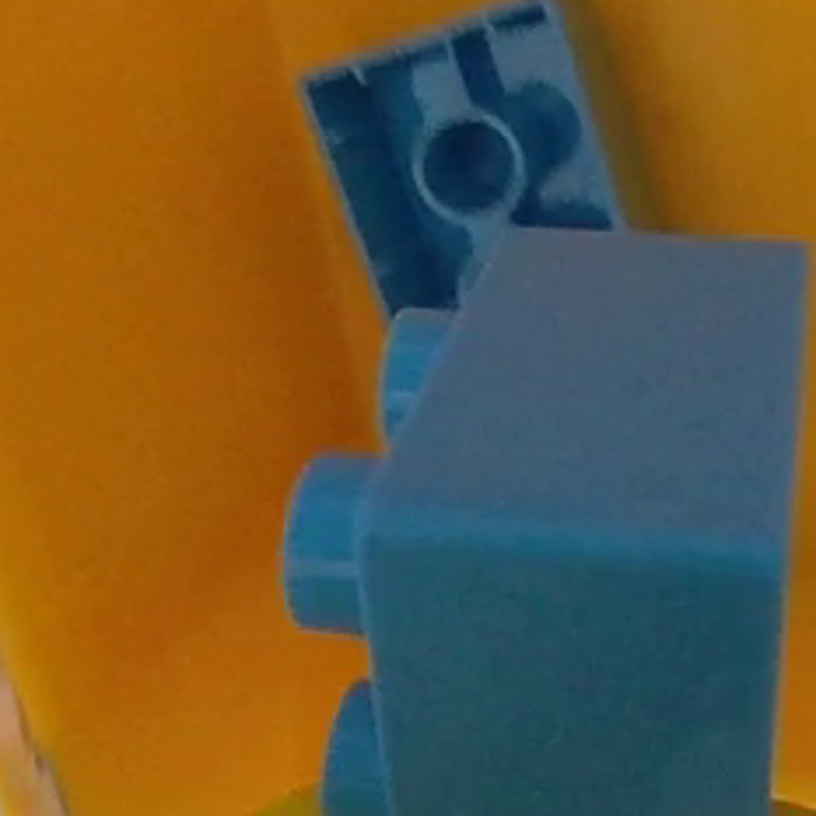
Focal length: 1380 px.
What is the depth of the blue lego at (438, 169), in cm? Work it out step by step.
Physical size ≈ 3.1 cm
Edges: (347, 204), (596, 110)
Size in pixels = sqrt((596 - 347)^2 + (204 - 110)^2) = 266 px
Depth = focal length * physical size / size in pixels = 1380 * 3.1 / 266 = 16.1 cm
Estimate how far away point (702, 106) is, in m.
0.168
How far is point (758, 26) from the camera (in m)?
0.163
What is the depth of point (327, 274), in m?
0.186
